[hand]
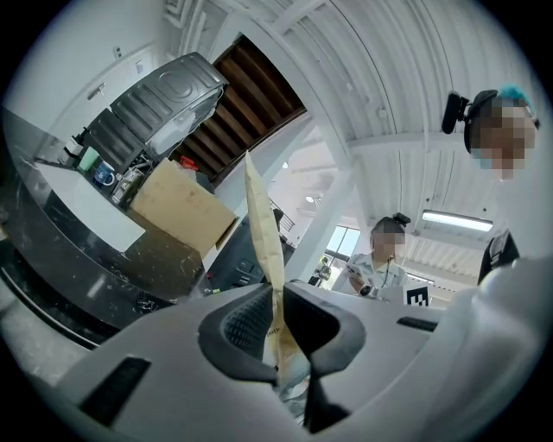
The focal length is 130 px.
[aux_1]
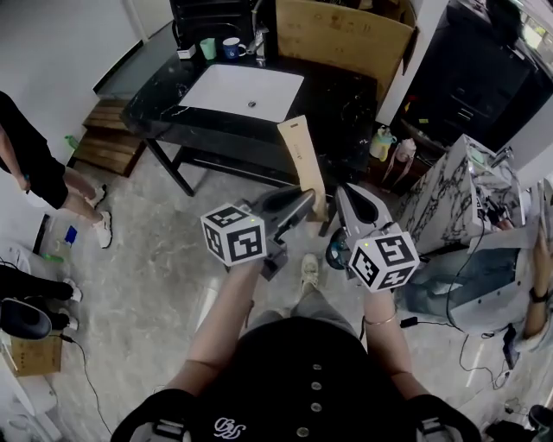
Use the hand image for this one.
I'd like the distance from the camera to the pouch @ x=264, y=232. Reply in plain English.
The distance from the camera to the pouch @ x=264, y=232 is 0.11 meters.
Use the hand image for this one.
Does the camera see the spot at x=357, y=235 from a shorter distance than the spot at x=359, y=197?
No.
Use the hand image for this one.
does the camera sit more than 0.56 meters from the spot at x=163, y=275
No.
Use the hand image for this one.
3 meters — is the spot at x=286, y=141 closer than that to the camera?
Yes.
